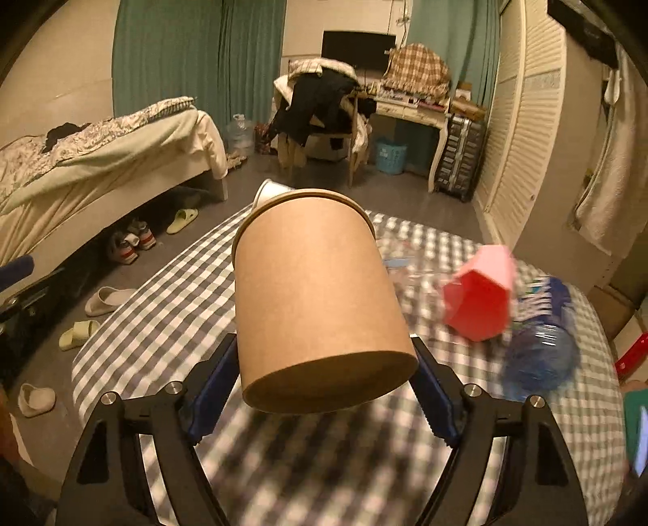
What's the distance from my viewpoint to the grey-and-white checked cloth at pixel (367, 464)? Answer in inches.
roughly 4.3 in
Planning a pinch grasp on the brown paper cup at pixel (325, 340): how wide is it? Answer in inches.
roughly 2.5 in
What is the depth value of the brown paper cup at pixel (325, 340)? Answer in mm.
roughly 72 mm
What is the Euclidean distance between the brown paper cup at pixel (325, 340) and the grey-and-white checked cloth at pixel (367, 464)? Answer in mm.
roughly 99 mm
